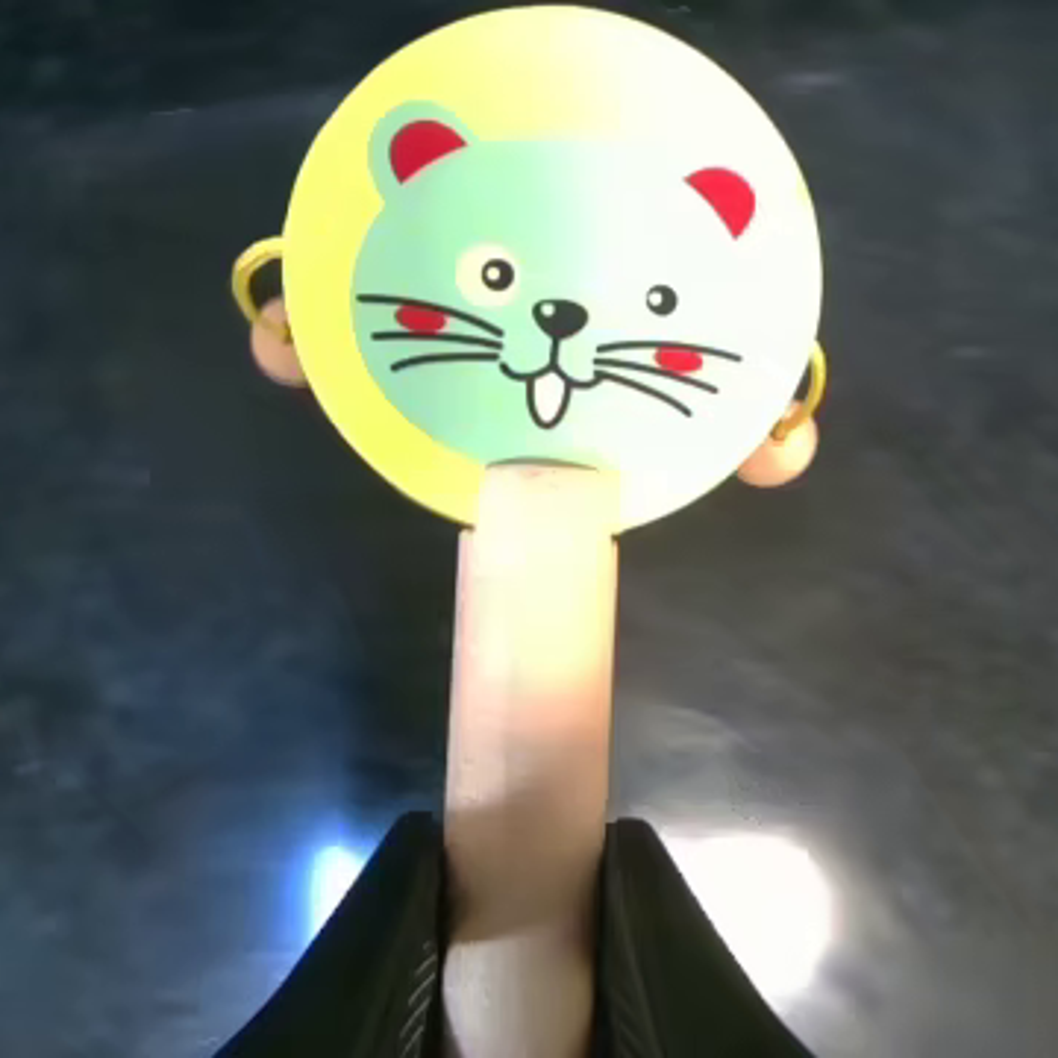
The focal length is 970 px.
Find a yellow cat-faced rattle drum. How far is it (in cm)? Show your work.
Location: (548, 248)
Edge pixels: (383, 63), (721, 481)
Apparent size = √((721 − 383)² + (481 − 63)²) = 538 px
Physical size ≈ 5.2 cm
Depth = focal length × physical size ÷ apparent size = 970 × 5.2 ÷ 538 = 9.4 cm
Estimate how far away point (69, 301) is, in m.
0.217
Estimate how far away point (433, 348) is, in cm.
9.2
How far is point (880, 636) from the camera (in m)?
0.221
